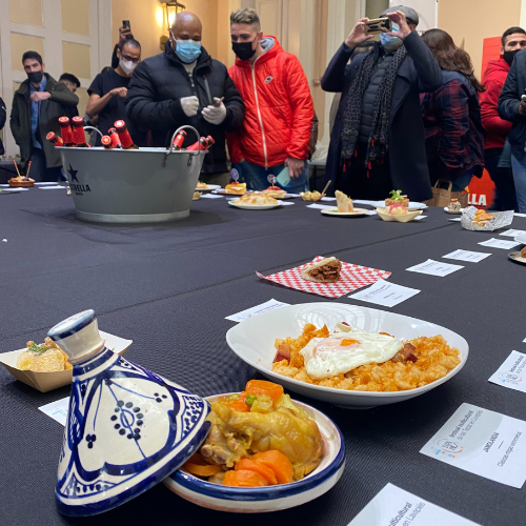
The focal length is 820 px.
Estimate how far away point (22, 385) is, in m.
1.422
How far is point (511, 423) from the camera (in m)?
1.350
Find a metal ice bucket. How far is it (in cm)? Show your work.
Position in the image: (132, 183)
Edge pixels: (69, 183), (197, 182)
Span in pixels = sqrt((197 - 69)^2 + (183 - 182)^2) = 128 px
Real span ≈ 39.8 cm
Distance from the camera = focal length * real span / span in pixels = 820 * 39.8 / 128 = 255.0 cm
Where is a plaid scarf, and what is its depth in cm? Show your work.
Position in the image: (378, 109)
Edge pixels: (365, 164), (379, 43)
Span in pixels = sqrt((379 - 365)^2 + (164 - 43)^2) = 122 px
Real span ≈ 53.4 cm
Distance from the camera = focal length * real span / span in pixels = 820 * 53.4 / 122 = 358.9 cm
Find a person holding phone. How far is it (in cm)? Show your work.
Position in the image: (382, 110)
Edge pixels: (373, 199), (390, 7)
Span in pixels = sqrt((390 - 373)^2 + (199 - 7)^2) = 193 px
Real span ≈ 84.6 cm
Distance from the camera = focal length * real span / span in pixels = 820 * 84.6 / 193 = 359.4 cm
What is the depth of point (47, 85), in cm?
500.7
